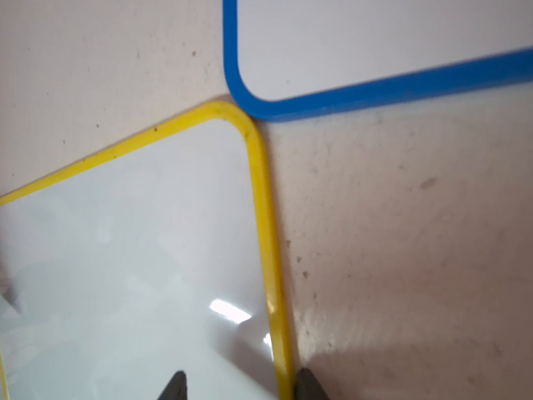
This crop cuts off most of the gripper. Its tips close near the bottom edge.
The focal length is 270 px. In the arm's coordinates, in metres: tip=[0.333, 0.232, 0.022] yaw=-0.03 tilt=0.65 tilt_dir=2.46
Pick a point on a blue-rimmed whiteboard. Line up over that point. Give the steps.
Blue-rimmed whiteboard: at (321, 55)
Spot straight below the gripper: (266, 362)
Offset right in the image: about 0.021 m
Offset up in the image: about 0.103 m
Image right, in the arm's axes = (cos(yaw), sin(yaw)) = (cos(-0.03), sin(-0.03)) = (1.000, -0.030)
Image up, in the arm's axes = (-sin(yaw), cos(yaw)) = (0.030, 1.000)
Move = offset right * image right + offset up * image up = 0.021 * (1.000, -0.030) + 0.103 * (0.030, 1.000) = (0.024, 0.102) m
New position = tip + move = (0.333, 0.232) + (0.024, 0.102) = (0.357, 0.334) m
Length of the move = sqrt(0.024^2 + 0.102^2) = 0.105 m
Lined up already (within 0.02 m)? 0.105 >= 0.02, so no
